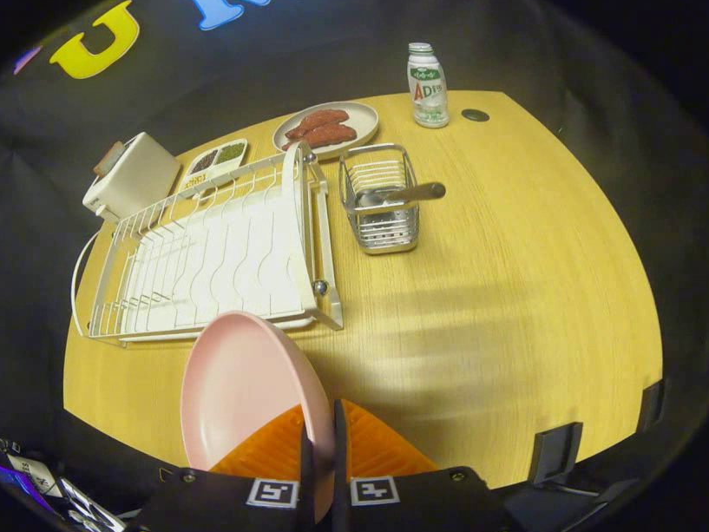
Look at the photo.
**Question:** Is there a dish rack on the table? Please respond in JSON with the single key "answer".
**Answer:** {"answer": "yes"}

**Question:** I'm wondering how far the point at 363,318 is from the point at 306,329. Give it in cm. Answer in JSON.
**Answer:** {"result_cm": 6.4}

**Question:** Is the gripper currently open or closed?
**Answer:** The gripper is closed.

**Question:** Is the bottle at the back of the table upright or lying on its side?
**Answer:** Upright

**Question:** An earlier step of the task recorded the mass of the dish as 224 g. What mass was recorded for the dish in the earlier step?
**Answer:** 224 g

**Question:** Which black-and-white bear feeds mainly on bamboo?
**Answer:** The giant panda

